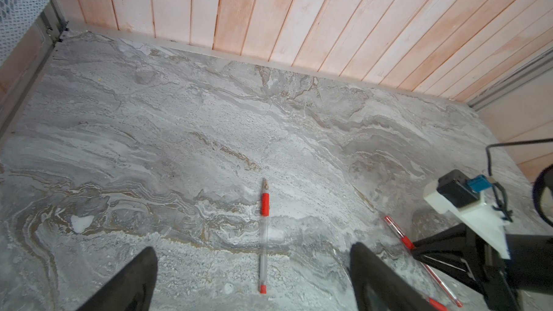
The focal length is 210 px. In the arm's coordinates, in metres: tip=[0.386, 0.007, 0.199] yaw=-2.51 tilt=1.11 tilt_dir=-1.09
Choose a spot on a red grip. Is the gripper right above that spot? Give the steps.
Red grip: pixel (266, 195)
Where the gripper would land: (208, 276)
Error right in the image ≈ 0.070 m
Error up in the image ≈ 0.092 m
Image right, in the arm's axes = (cos(yaw), sin(yaw)) = (cos(-2.51), sin(-2.51)) = (-0.807, -0.590)
Image up, in the arm's axes = (-sin(yaw), cos(yaw)) = (0.590, -0.807)
Move = error right × image right + error up × image up = 0.070 × (-0.807, -0.590) + 0.092 × (0.590, -0.807) = (-0.002, -0.116) m
New position = tip + move = (0.386, 0.007) + (-0.002, -0.116) = (0.384, -0.109) m
Distance to move = √((-0.002)² + (-0.116)²) = 0.116 m
Lined up (within 0.02 m)? 0.116 ≥ 0.02, so no
